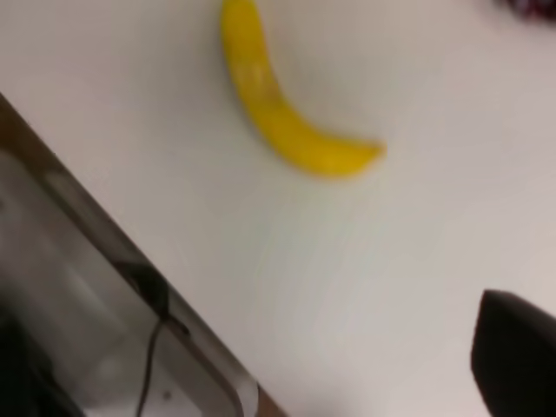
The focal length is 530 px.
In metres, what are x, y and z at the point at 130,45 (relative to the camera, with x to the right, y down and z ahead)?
(-0.118, -0.135, 0.416)

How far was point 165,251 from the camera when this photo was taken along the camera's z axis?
0.395 meters

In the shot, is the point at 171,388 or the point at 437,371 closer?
the point at 437,371

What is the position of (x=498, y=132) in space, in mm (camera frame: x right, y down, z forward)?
(154, -62, 384)

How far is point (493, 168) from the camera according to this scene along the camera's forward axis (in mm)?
381

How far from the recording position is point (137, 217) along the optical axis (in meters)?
0.400

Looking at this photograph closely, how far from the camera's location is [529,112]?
1.259 feet

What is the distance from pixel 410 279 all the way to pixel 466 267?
0.130ft

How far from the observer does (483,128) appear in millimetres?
385

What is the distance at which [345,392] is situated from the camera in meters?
0.372

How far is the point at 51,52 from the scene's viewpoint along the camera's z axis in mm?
420

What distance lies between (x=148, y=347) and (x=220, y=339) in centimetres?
11.2

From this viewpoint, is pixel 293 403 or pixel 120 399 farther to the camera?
pixel 120 399

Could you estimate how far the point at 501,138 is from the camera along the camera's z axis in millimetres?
383

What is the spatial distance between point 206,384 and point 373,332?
0.166m

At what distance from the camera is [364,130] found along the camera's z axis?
392 mm

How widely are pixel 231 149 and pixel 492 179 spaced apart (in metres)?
0.189

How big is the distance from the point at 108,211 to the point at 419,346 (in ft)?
0.808

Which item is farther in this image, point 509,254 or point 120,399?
point 120,399

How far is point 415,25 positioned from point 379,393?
267 mm

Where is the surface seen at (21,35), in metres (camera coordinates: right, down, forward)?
(-0.207, -0.146, 0.424)
